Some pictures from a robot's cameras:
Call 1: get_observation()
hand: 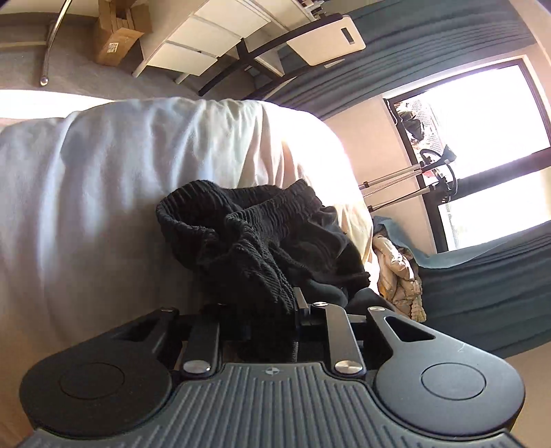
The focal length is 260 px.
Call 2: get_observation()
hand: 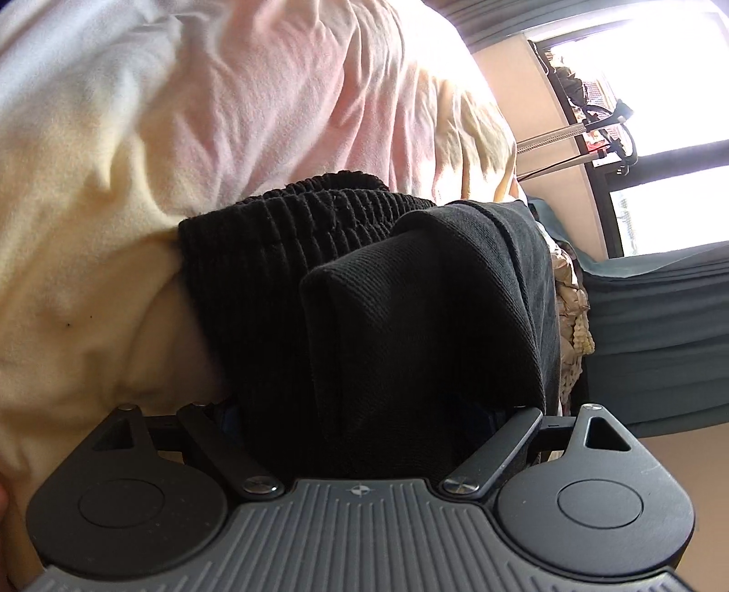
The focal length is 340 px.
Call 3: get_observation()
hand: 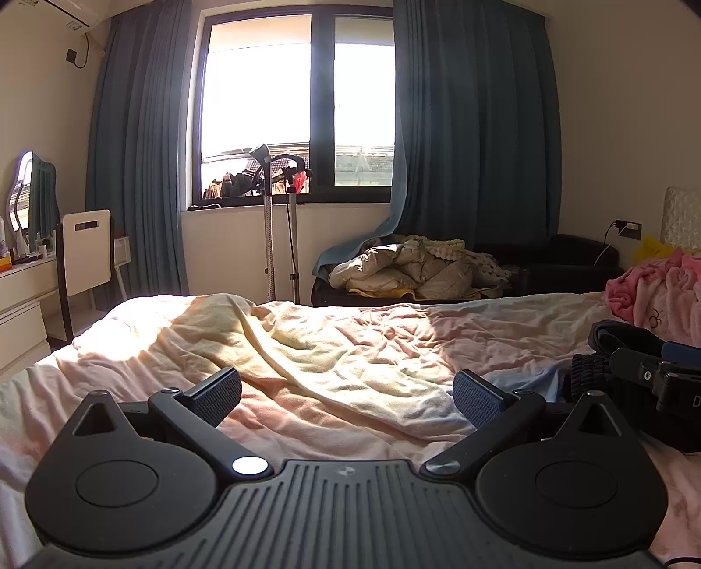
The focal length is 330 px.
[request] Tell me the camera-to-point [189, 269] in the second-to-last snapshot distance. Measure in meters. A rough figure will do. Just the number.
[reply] 0.1
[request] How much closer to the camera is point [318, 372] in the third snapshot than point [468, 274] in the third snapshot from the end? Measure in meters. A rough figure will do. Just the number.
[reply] 1.0
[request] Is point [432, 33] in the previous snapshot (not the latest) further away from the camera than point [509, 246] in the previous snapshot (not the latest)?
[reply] Yes.
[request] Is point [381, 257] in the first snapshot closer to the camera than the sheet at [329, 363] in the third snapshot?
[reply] No.
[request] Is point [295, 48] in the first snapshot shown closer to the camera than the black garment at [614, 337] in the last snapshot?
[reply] No.
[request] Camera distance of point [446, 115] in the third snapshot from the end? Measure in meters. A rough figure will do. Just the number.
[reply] 1.5
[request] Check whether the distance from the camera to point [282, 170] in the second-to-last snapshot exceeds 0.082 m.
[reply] Yes.
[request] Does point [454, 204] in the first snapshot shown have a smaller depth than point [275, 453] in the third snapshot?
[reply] No.
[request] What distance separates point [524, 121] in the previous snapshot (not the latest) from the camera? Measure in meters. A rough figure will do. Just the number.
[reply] 1.4
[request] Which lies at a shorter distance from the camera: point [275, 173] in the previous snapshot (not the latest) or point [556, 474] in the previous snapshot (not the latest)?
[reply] point [556, 474] in the previous snapshot (not the latest)
